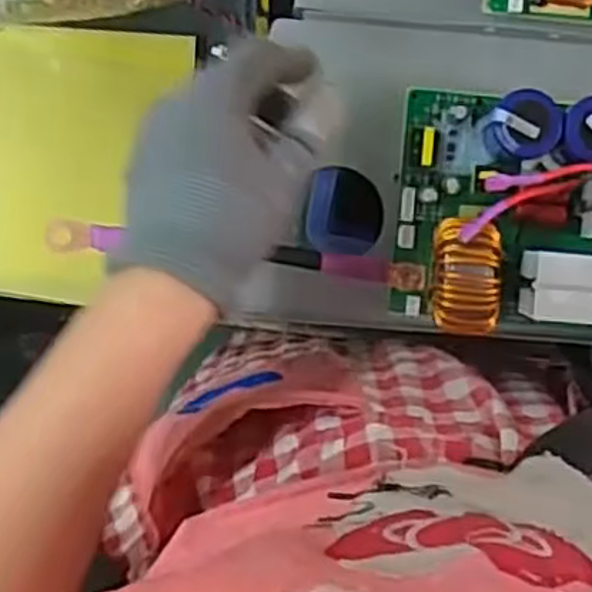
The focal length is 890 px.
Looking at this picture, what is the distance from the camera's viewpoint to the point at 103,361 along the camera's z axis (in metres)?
0.352

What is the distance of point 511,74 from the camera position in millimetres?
471

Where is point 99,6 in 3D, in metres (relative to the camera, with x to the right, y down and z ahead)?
(-0.112, -0.165, 0.509)

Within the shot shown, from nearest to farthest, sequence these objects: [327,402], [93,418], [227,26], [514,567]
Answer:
[514,567]
[93,418]
[327,402]
[227,26]

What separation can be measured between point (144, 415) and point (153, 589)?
15.2 cm

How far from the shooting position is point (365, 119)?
1.600 ft

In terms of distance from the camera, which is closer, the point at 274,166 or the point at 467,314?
the point at 274,166

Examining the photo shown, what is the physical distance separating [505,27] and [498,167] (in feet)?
0.248

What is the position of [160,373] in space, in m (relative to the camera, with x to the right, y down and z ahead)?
(-0.054, 0.031, 0.363)

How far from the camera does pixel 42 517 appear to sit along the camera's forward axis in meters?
0.338

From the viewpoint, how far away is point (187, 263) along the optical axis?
384 millimetres

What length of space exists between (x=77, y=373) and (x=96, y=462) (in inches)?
1.38

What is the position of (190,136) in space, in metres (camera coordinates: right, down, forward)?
(-0.044, -0.068, 0.377)

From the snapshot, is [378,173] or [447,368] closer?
[447,368]

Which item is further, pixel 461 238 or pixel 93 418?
pixel 461 238

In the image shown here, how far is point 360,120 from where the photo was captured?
1.602ft

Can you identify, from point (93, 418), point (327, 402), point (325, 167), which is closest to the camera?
point (93, 418)

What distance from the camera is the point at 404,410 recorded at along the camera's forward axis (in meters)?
0.413

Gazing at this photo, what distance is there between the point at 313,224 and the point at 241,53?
129 millimetres

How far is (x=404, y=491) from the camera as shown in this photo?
12.04 inches

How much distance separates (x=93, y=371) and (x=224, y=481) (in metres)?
0.097

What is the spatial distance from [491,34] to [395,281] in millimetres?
143

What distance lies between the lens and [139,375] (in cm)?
35.7
